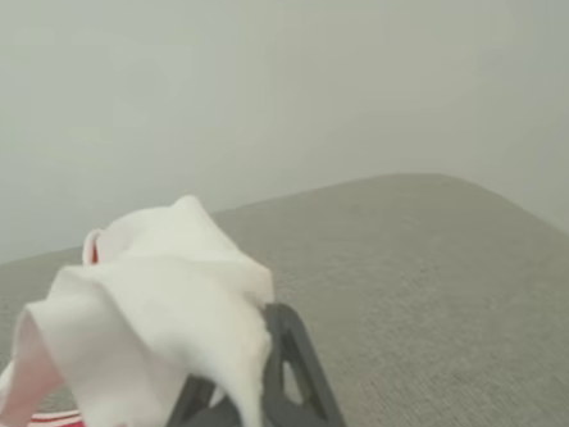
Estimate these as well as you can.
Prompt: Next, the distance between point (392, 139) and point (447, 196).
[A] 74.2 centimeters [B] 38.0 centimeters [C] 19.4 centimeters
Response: [C] 19.4 centimeters

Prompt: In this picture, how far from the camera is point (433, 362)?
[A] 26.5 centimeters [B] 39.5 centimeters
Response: [A] 26.5 centimeters

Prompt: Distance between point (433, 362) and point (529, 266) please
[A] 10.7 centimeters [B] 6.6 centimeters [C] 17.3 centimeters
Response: [A] 10.7 centimeters

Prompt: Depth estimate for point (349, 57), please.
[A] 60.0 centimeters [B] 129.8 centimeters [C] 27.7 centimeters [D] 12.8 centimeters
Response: [A] 60.0 centimeters

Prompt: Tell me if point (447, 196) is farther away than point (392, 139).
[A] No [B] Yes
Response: [A] No

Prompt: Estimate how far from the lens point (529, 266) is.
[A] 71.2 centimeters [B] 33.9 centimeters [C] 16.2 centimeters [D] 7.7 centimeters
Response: [B] 33.9 centimeters

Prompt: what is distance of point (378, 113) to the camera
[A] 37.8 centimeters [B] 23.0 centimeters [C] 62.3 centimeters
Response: [C] 62.3 centimeters

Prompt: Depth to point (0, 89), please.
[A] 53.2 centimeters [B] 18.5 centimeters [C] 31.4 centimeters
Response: [A] 53.2 centimeters

